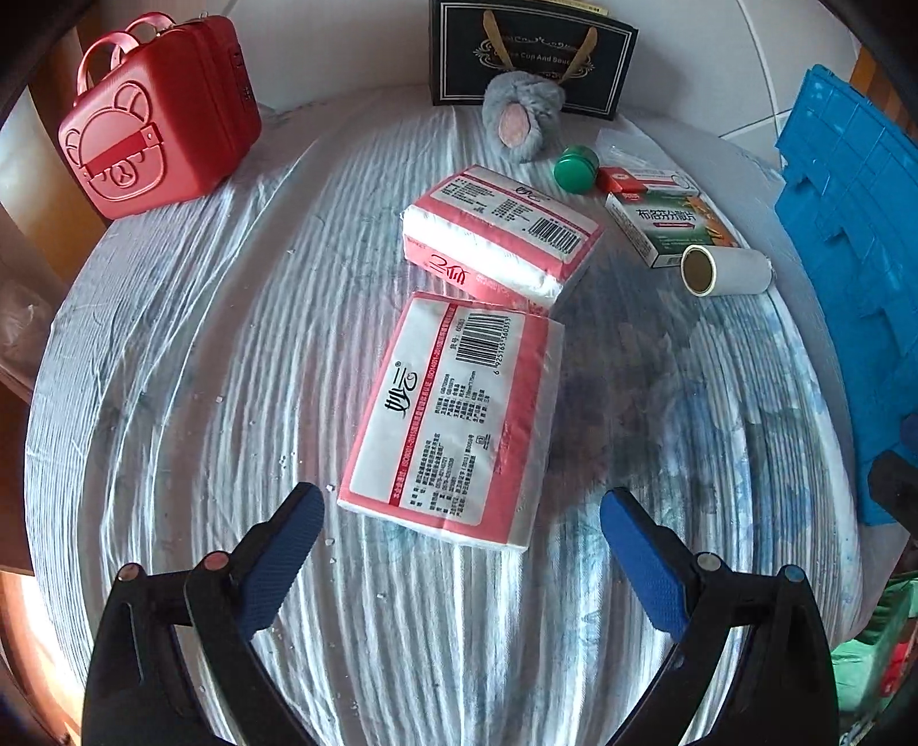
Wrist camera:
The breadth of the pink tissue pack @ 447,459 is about eighty-two millimetres.
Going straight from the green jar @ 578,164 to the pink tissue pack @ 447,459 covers two hundred eighty-six millimetres.
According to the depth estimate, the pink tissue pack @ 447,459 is one hundred forty-three millimetres from the camera.
